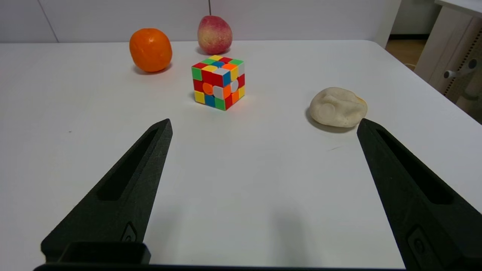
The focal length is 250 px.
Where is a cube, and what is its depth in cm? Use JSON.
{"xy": [218, 72], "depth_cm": 33.0}
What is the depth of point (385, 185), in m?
0.094
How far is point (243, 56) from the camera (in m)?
0.527
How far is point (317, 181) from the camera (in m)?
0.249
